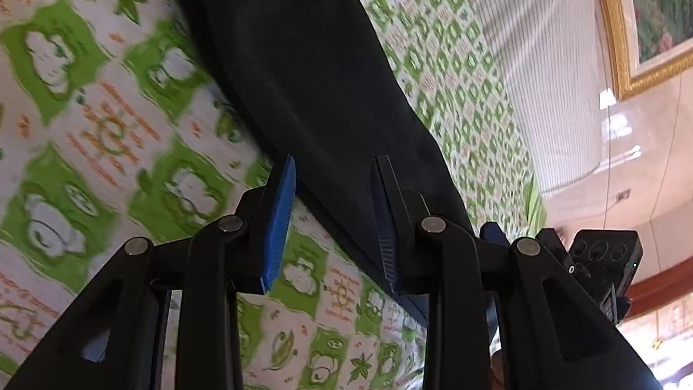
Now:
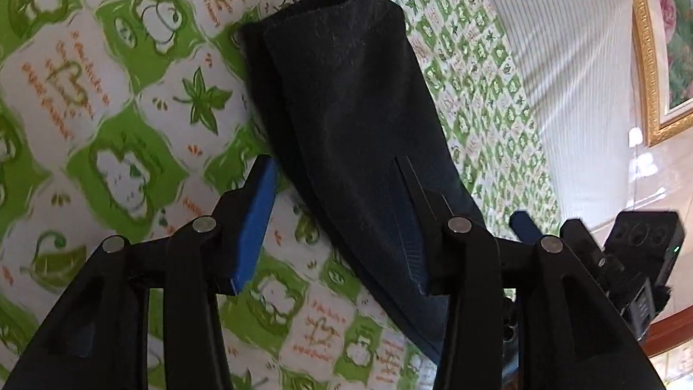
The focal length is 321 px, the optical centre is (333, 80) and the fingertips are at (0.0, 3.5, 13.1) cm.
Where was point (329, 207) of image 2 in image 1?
[250, 105]
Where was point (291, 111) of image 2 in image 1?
[205, 4]
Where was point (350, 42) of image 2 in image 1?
out of view
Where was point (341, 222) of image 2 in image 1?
[264, 122]
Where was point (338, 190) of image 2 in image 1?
[254, 85]
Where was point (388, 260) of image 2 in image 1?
[327, 177]
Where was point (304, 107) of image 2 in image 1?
out of view
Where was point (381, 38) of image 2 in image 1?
out of view
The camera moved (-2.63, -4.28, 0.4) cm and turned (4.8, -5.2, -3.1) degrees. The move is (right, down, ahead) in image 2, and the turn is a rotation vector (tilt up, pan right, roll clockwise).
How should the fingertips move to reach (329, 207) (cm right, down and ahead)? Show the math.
In image 1: (250, 105)
Lens distortion: too large to triangulate
Depth ≈ 15.4 cm
Right of the camera ≈ -0.2 cm
Down from the camera ≈ 6.4 cm
From the fingertips = (right, down, depth) - fingertips = (-0.2, 6.4, 15.4) - (0.0, 3.5, 13.1) = (-0.2, 2.9, 2.3) cm
Between the fingers? no
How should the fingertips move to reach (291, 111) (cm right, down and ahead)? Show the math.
In image 1: (205, 4)
Lens distortion: too large to triangulate
Depth ≈ 14.7 cm
Right of the camera = (x - centre x) · depth / focal length = (291 - 333) · 14.7 / 321 = -1.9 cm
Down from the camera = (y - centre y) · depth / focal length = (111 - 80) · 14.7 / 321 = 1.4 cm
From the fingertips = (right, down, depth) - fingertips = (-1.9, 1.4, 14.7) - (0.0, 3.5, 13.1) = (-1.9, -2.1, 1.6) cm
Between the fingers? no
